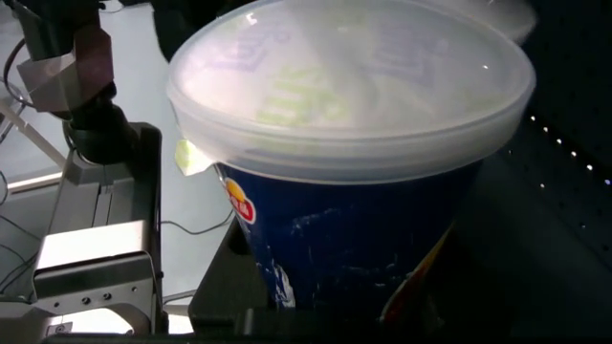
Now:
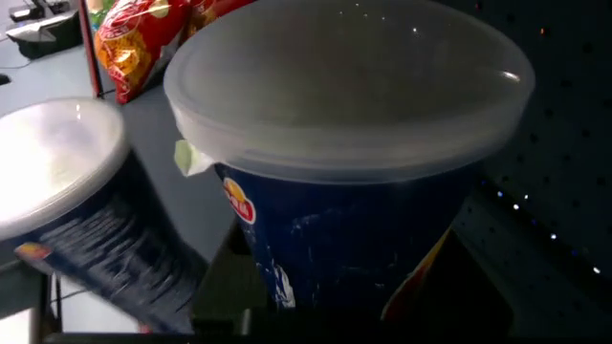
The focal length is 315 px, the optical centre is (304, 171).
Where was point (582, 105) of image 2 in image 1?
out of view
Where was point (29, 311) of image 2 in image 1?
[141, 223]
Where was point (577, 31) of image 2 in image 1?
out of view
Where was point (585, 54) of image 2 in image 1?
out of view
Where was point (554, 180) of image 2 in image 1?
out of view
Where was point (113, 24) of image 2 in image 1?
out of view
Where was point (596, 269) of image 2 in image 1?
out of view
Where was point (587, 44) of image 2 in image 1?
out of view
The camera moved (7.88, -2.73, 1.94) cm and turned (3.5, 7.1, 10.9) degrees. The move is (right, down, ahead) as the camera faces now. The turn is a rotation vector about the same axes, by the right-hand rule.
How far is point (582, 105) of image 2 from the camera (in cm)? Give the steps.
In image 1: out of view, so can't triangulate
Depth ≈ 19.4 cm
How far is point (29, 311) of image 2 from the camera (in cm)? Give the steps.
In image 1: (141, 223)
Lens distortion: small
With the camera's turn undone = (141, 223) rotated by (-3.5, -7.1, -10.9) degrees = (101, 284)
Disparity in x = 101 - 29 = 72 px
Pixels from centre = 101 - 304 = -203 px
Depth = (focal length * move right - pixels from centre * move ahead) / disparity = (315 * 7.88 - (-203) * 1.94) / 72 = (2482.2 - (-393.82)) / 72 = 2876.02 / 72 = 39.9 cm
